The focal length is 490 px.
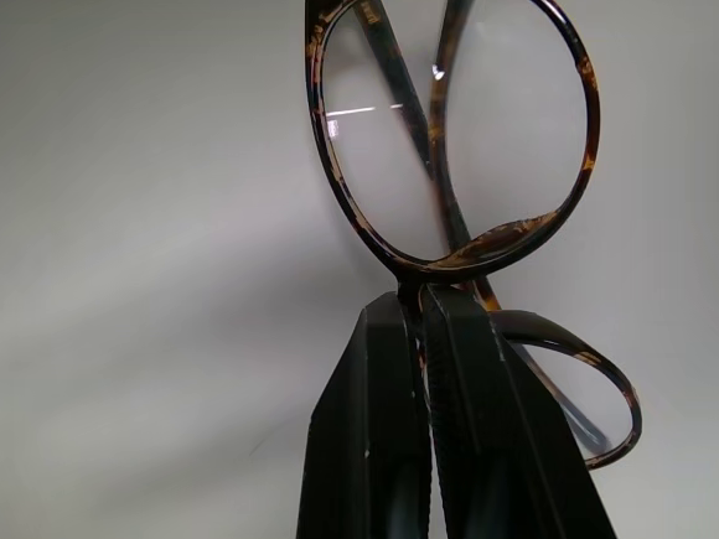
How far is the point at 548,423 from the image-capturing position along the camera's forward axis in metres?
0.063

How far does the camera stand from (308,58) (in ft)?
0.305

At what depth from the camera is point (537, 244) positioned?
0.107m

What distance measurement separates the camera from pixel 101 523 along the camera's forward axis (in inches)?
4.71

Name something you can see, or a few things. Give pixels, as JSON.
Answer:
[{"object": "glasses", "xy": [454, 130]}]

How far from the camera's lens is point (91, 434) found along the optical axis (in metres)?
0.113

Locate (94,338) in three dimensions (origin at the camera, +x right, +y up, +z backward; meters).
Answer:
(-0.058, -0.015, -0.107)

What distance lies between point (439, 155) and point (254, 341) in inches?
2.40

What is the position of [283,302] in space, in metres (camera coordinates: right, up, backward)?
(-0.018, -0.008, -0.114)

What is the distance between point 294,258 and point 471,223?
0.042 metres

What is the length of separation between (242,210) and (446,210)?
0.154 ft

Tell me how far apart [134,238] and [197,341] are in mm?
27

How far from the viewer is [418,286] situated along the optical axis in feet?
0.342

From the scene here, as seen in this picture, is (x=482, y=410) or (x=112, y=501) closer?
(x=482, y=410)

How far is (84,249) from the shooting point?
10.1 cm

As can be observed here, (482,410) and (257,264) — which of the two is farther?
(257,264)

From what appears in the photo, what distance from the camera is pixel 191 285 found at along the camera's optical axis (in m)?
0.109

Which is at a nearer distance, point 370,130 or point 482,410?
point 482,410
